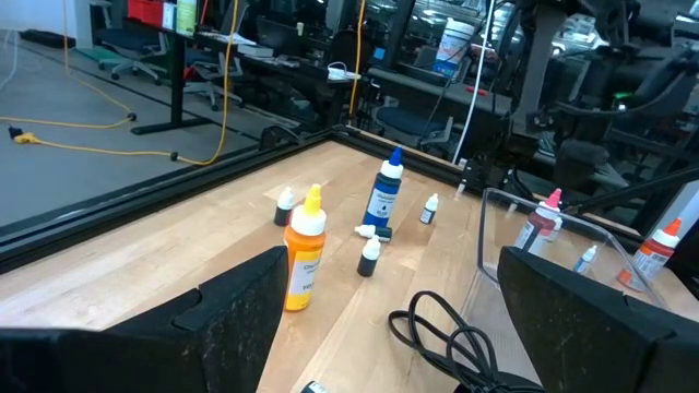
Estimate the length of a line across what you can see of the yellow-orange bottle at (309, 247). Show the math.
Real span ≈ 2.8 cm
Edges: (288, 247), (322, 248)
Span in the image = √((322 - 288)² + (248 - 247)²) = 34 px
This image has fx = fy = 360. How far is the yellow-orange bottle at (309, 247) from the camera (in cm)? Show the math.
Distance = focal length × real span / span in the image = 360 × 2.8 / 34 = 29.6 cm
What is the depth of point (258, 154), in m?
0.597
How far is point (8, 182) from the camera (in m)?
1.690
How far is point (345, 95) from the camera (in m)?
2.224
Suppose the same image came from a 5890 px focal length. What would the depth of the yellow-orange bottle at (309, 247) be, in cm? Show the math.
Distance = focal length × real span / span in the image = 5890 × 2.8 / 34 = 485.1 cm
